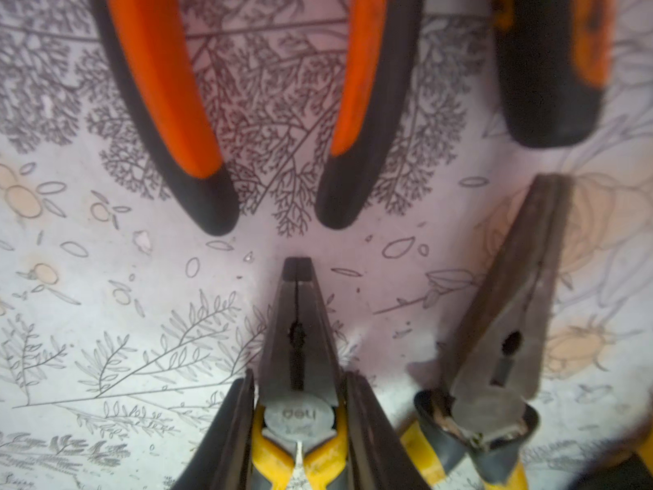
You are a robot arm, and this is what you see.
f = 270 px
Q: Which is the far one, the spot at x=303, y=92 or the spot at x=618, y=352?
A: spot at x=618, y=352
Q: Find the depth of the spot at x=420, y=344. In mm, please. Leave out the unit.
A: 97
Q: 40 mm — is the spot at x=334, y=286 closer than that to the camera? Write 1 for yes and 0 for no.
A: 0
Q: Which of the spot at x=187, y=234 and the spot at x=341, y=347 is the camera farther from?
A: spot at x=341, y=347
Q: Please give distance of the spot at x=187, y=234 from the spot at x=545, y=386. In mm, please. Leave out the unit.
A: 130
